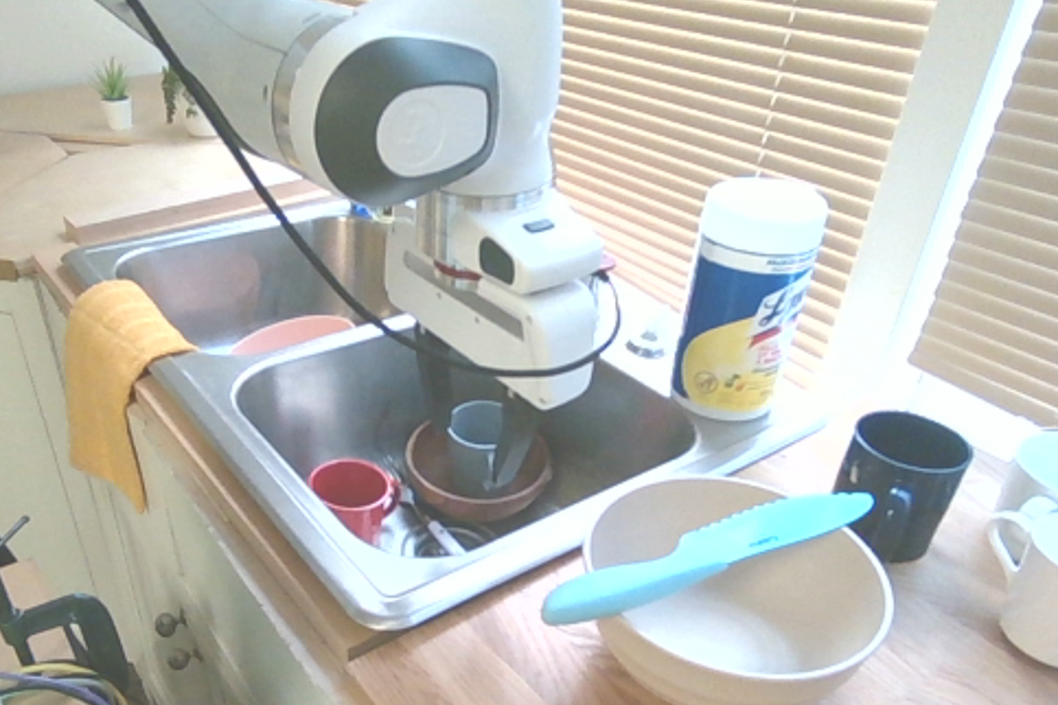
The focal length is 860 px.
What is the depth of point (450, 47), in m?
0.44
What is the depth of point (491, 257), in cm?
51.7
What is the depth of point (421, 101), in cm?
43.1
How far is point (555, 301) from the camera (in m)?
0.52
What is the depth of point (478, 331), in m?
0.58
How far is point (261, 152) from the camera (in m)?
0.51
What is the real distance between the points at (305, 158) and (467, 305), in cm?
16.6
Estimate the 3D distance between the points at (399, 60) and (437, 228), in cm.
12.9
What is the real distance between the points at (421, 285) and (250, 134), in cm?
17.2
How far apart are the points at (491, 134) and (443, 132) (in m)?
0.03
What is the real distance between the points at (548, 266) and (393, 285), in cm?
18.7
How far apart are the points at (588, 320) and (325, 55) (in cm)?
21.5
